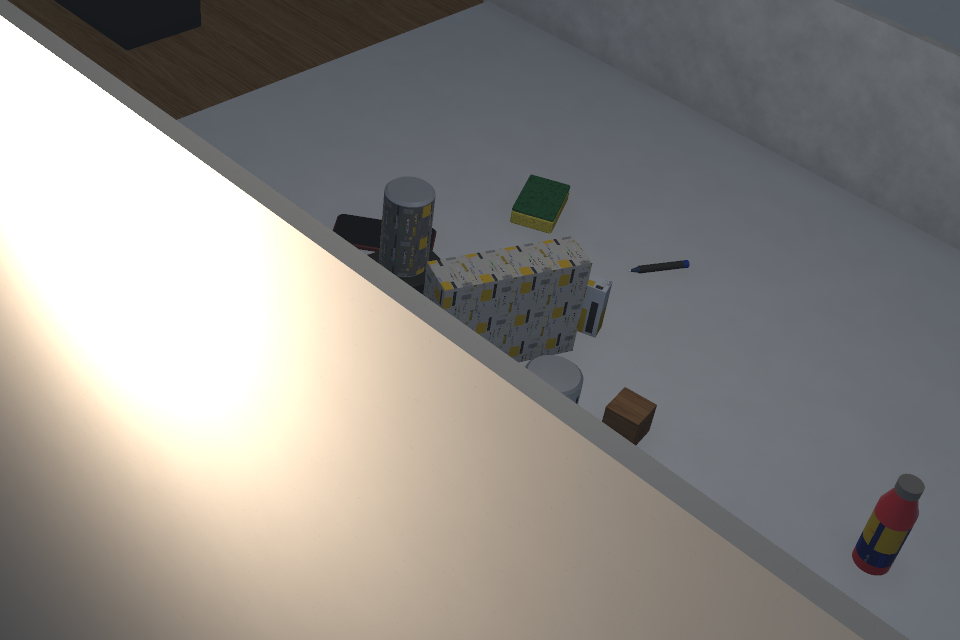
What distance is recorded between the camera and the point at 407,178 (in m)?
1.548

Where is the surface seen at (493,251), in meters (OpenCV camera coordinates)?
(0.018, -0.089, 1.554)

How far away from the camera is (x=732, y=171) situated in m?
2.067

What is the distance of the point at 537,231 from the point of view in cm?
186.8

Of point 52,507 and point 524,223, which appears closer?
point 52,507

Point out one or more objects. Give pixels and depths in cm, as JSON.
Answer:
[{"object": "marker", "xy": [661, 266], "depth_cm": 181.9}, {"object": "sponge", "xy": [540, 204], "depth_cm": 187.3}]

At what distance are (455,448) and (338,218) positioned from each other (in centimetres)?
99.9

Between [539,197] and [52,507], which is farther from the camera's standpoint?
[539,197]

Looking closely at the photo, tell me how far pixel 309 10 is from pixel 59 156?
3.124m

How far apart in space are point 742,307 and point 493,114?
1.987 feet

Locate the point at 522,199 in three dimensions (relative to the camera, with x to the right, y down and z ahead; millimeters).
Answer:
(67, -189, 1877)

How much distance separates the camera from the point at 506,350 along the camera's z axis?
160.5 cm

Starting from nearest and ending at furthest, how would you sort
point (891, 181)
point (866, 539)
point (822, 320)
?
point (866, 539)
point (822, 320)
point (891, 181)

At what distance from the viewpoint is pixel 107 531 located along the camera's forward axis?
1.487 meters

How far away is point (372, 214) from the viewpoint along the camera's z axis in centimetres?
185.1

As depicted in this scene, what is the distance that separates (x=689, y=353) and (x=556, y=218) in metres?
0.328

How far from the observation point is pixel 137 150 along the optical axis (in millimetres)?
1011

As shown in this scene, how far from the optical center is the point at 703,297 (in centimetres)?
179.0
